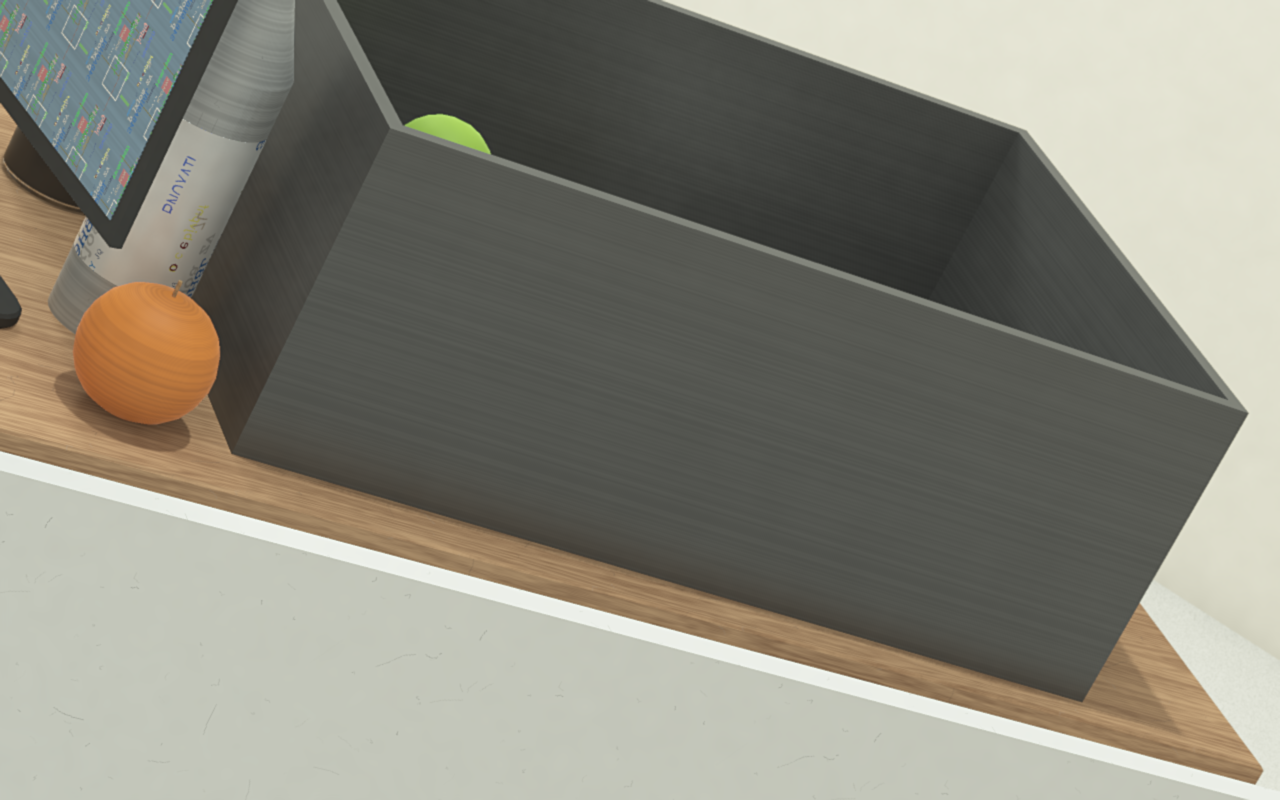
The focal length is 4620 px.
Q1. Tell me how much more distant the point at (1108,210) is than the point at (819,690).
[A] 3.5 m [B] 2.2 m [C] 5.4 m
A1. [A]

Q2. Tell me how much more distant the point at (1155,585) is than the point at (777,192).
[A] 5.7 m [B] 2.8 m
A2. [B]

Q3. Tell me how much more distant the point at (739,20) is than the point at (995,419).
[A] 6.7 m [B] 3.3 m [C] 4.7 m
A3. [B]

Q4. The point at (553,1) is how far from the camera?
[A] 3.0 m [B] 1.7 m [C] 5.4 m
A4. [A]

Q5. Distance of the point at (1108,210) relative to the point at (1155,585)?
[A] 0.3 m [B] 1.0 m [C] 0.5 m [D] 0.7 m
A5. [C]

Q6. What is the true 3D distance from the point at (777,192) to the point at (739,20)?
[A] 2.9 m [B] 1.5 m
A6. [A]

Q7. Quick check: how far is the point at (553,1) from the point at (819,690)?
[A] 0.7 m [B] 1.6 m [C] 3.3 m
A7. [A]

